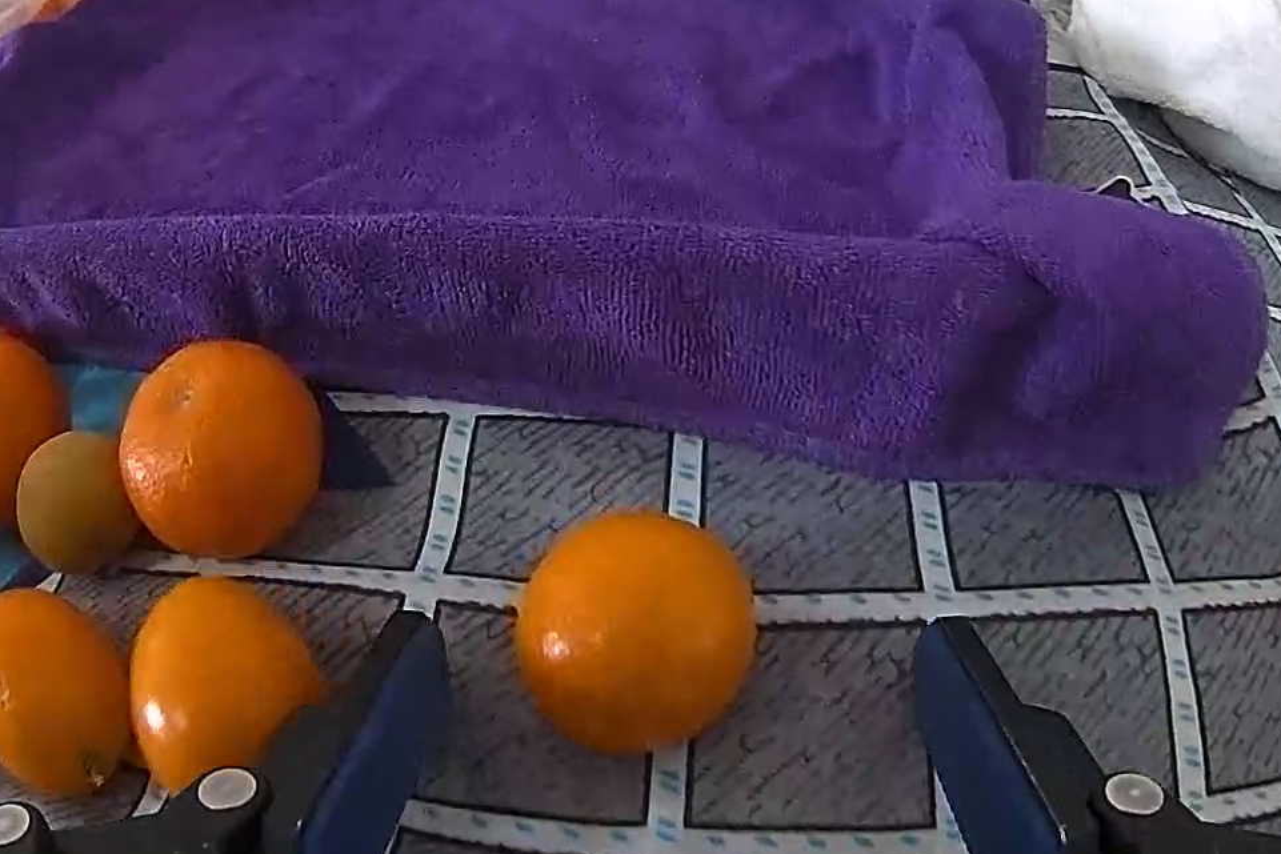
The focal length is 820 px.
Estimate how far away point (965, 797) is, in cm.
8.4
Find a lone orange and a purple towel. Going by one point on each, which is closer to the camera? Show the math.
Lone orange: pixel (637, 629), depth ≈ 10.4 cm
Purple towel: pixel (527, 148), depth ≈ 20.5 cm
Compare the depths: 10.4 < 20.5
Closer: lone orange
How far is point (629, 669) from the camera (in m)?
0.103
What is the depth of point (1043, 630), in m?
0.123
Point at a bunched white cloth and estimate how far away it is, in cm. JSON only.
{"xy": [1232, 3], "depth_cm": 18.1}
